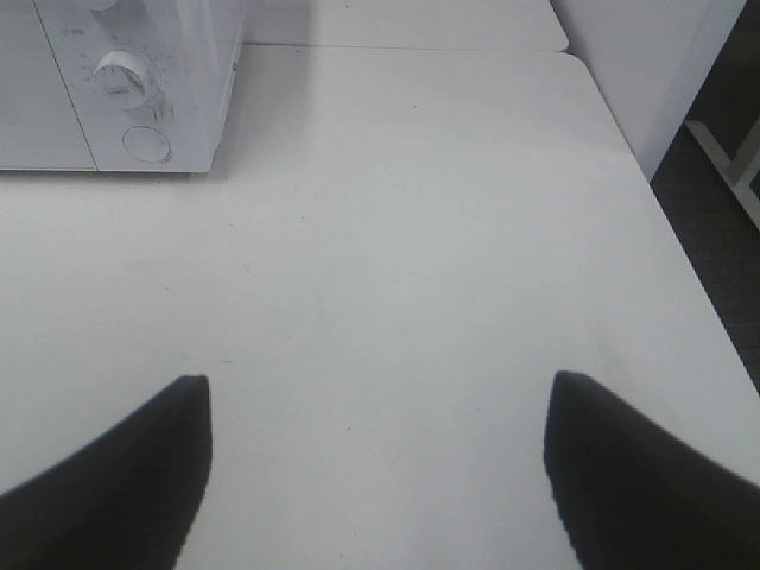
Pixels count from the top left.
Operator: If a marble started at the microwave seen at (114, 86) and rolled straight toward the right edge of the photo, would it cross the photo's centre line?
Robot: yes
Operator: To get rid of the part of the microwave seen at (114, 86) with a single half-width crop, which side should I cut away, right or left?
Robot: left
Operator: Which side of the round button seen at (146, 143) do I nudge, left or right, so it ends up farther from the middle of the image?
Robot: right
